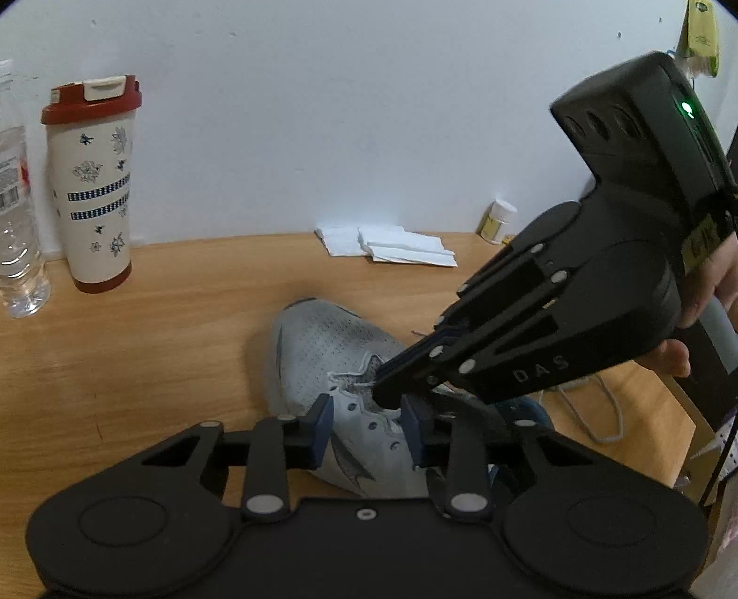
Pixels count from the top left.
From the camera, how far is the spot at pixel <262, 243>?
about 15.0 inches
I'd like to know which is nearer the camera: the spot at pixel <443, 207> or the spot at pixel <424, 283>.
the spot at pixel <424, 283>
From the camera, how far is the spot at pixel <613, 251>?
about 4.4 inches
